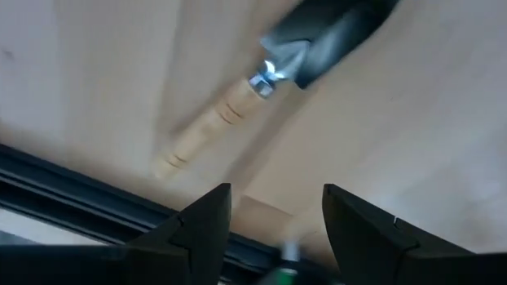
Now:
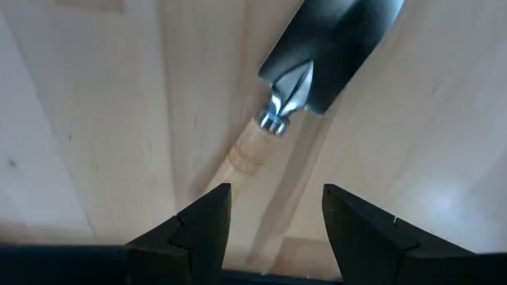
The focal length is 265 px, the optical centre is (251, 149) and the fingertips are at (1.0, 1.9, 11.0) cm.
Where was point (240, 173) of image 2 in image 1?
[222, 121]
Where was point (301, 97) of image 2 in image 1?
[290, 71]
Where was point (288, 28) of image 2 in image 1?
[296, 8]
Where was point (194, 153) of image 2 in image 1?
[184, 94]
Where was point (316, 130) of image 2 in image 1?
[296, 101]
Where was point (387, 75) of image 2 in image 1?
[362, 73]
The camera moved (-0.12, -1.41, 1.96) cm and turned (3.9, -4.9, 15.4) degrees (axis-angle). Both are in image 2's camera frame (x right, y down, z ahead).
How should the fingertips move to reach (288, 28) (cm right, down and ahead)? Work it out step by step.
Match in image 1: (296, 8)
Lens distortion: small
Corrected for the turn = (296, 8) rotated by (-3.9, 4.9, -15.4) degrees = (281, 19)
Shift in y = 19 - 28 = -9 px, too small to triangulate
Estimated depth: about 9.9 cm
Right of the camera = (x - centre x) * depth / focal length = (288 - 251) * 9.9 / 265 = 1.4 cm
Down from the camera = (y - centre y) * depth / focal length = (28 - 149) * 9.9 / 265 = -4.5 cm
From the fingertips = (right, down, depth) - fingertips = (1.4, -4.5, 9.9) - (1.0, 1.9, 11.0) = (0.4, -6.4, -1.1) cm
Between the fingers? no
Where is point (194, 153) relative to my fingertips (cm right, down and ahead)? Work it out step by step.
Match in image 1: (184, 94)
Lens distortion: small
Corrected for the turn = (184, 94) rotated by (-3.9, 4.9, -15.4) degrees = (199, 129)
Shift in y = 129 - 153 = -24 px
Pixels from centre = 129 - 149 = -20 px
Depth = (focal length * move down - pixels from centre * move ahead) / shift = (265 * (-1.41) - (-20) * 1.96) / (-24) = (-373.65 - (-39.2)) / (-24) = -334.45 / (-24) = 13.9 cm
Right of the camera = (x - centre x) * depth / focal length = (194 - 251) * 13.9 / 265 = -3.0 cm
Down from the camera = (y - centre y) * depth / focal length = (153 - 149) * 13.9 / 265 = 0.2 cm
From the fingertips = (right, down, depth) - fingertips = (-3.0, 0.2, 13.9) - (1.0, 1.9, 11.0) = (-4.0, -1.7, 2.9) cm
Between the fingers? no
